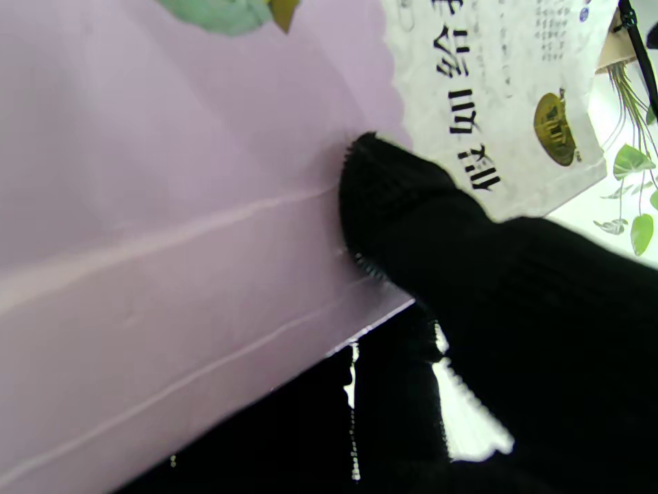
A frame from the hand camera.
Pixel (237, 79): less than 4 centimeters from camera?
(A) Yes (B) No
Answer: B
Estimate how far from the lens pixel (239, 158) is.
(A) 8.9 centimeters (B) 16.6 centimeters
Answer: A
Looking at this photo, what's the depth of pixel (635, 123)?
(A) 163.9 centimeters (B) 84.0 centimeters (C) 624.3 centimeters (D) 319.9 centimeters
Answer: B
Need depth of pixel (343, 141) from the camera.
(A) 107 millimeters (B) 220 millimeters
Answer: A
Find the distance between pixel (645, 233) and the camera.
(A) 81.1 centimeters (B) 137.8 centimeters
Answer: A
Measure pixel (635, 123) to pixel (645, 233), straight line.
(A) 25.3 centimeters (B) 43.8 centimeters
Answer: A
